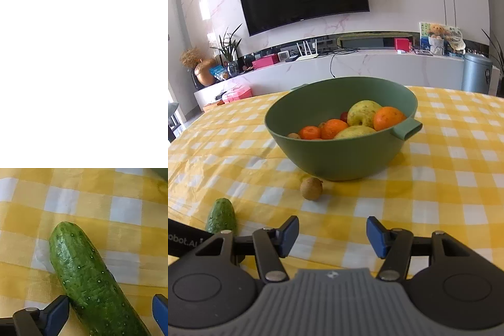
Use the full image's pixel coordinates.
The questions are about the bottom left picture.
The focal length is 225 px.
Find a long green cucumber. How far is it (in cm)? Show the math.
Location: (99, 295)
Edge pixels: (75, 312), (118, 285)
Apparent size = √((118 − 75)² + (312 − 285)²) = 51 px
Real size ≈ 3.3 cm
Depth = focal length × real size ÷ apparent size = 225 × 3.3 ÷ 51 = 14.6 cm
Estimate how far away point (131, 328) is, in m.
0.126
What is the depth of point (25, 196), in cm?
19.3
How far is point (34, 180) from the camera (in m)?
0.201
